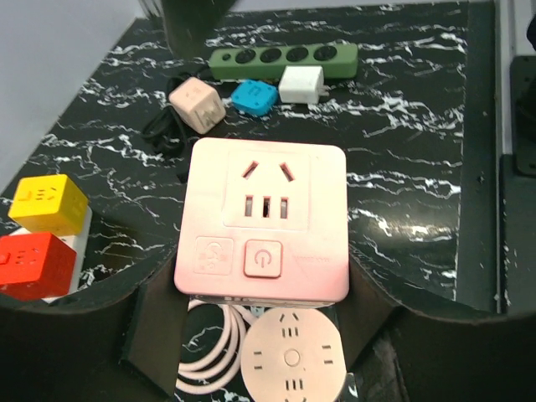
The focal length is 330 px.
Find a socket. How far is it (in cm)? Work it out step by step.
Location: (233, 63)
Edge pixels: (208, 62), (357, 60)
Size in pixels = √((357 - 208)² + (62 - 60)²) = 149 px
Physical size ≈ 24.9 cm
Distance = focal length × physical size / size in pixels = 330 × 24.9 / 149 = 55.1 cm
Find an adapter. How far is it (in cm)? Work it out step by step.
Location: (263, 240)
Edge pixels: (182, 218), (347, 228)
Size in pixels = √((347 - 182)² + (228 - 218)²) = 165 px
Physical size ≈ 5.8 cm
Distance = focal length × physical size / size in pixels = 330 × 5.8 / 165 = 11.6 cm
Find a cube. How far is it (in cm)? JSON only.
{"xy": [48, 203], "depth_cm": 39.5}
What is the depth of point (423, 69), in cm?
48.5
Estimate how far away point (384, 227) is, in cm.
37.6
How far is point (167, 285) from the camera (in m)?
0.11
